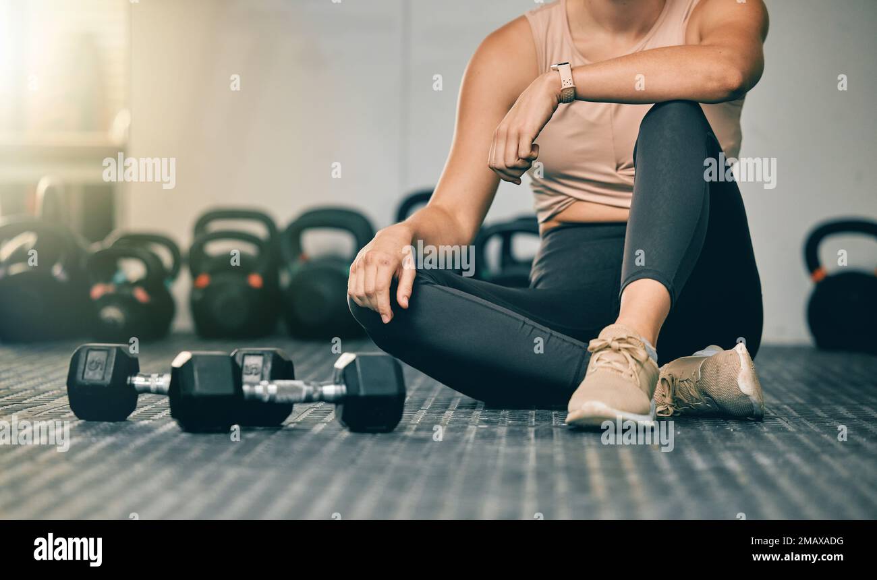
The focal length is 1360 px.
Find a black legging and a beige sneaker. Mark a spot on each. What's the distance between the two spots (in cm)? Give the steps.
Black legging: pixel (596, 280), depth ≈ 183.4 cm
Beige sneaker: pixel (710, 384), depth ≈ 172.3 cm
Offset in the image plane ≈ 18.8 cm
Depth offset = 183.4 - 172.3 = 11.1 cm
Distance = sqrt(offset in the image plane^2 + depth offset^2) = sqrt(18.8^2 + 11.1^2) = 21.8 cm
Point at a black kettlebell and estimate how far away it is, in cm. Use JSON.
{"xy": [321, 276], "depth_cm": 308.7}
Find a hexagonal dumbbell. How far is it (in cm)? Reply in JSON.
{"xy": [125, 381], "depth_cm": 169.6}
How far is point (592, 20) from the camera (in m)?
1.89
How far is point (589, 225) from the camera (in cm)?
189.6
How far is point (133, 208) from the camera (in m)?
3.68
